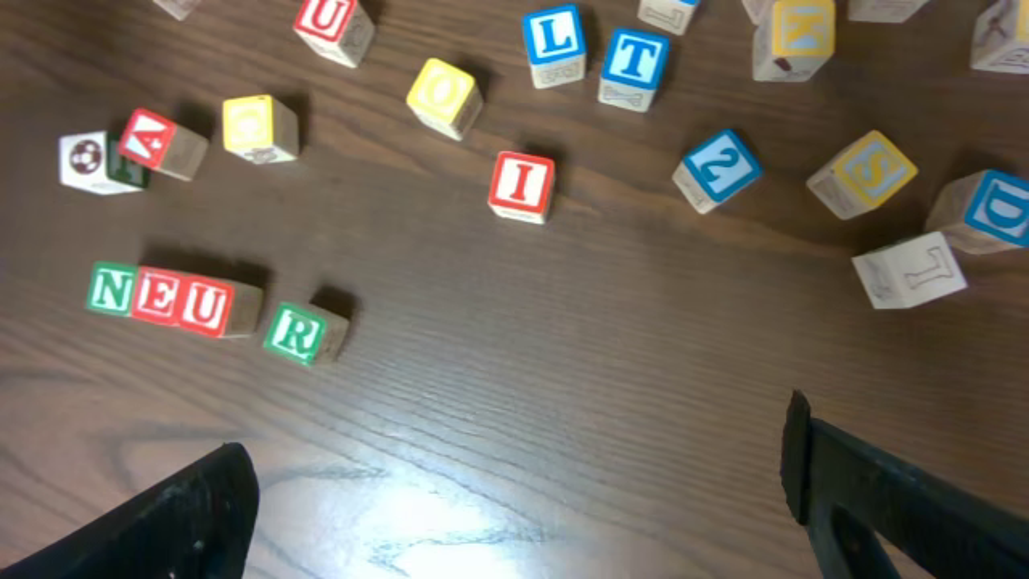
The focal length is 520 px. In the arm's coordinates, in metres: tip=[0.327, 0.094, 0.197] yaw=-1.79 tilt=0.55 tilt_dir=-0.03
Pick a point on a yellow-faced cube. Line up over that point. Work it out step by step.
Yellow-faced cube: pixel (262, 131)
Where the gripper would land: (552, 388)
Gap right in the picture ≈ -0.162 m
Gap up in the picture ≈ 0.145 m
Picture right, in the arm's axes = (cos(yaw), sin(yaw)) = (cos(-1.79), sin(-1.79)) = (-0.217, -0.976)
Picture up, in the arm's axes = (-sin(yaw), cos(yaw)) = (0.976, -0.217)
Move = gap right × picture right + gap up × picture up = -0.162 × (-0.217, -0.976) + 0.145 × (0.976, -0.217) = (0.177, 0.127) m
Goal = tip + move = (0.327, 0.094) + (0.177, 0.127) = (0.504, 0.221) m
Length of the move = √(0.177² + 0.127²) = 0.218 m
Lined up already (within 0.02 m)? 0.218 ≥ 0.02, so no
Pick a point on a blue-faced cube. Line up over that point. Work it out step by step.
Blue-faced cube: pixel (719, 168)
Where the gripper would land: (552, 388)
Gap right in the picture ≈ 0.088 m
Gap up in the picture ≈ 0.115 m
Picture right, in the arm's axes = (cos(yaw), sin(yaw)) = (cos(-1.79), sin(-1.79)) = (-0.217, -0.976)
Picture up, in the arm's axes = (-sin(yaw), cos(yaw)) = (0.976, -0.217)
Move = gap right × picture right + gap up × picture up = 0.088 × (-0.217, -0.976) + 0.115 × (0.976, -0.217) = (0.093, -0.111) m
Goal = tip + move = (0.327, 0.094) + (0.093, -0.111) = (0.420, -0.017) m
Length of the move = √(0.093² + (-0.111)²) = 0.145 m
Lined up already (within 0.02 m)? 0.145 ≥ 0.02, so no
